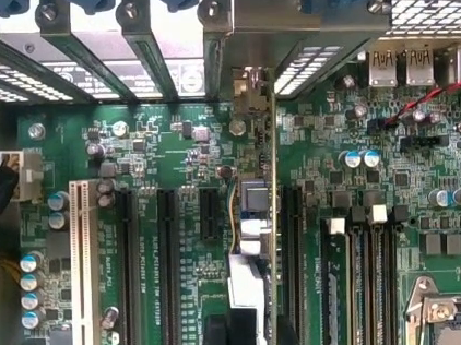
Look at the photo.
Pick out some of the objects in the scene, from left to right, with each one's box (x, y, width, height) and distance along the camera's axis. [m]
- blue silver capacitor: [20, 251, 24, 22]; 0.208 m
- blue silver capacitor: [21, 289, 23, 21]; 0.208 m
- blue silver capacitor: [22, 309, 23, 21]; 0.208 m
- blue silver capacitor: [47, 191, 23, 21]; 0.210 m
- black PCIe slot: [280, 187, 25, 156]; 0.214 m
- blue silver capacitor: [339, 151, 23, 18]; 0.212 m

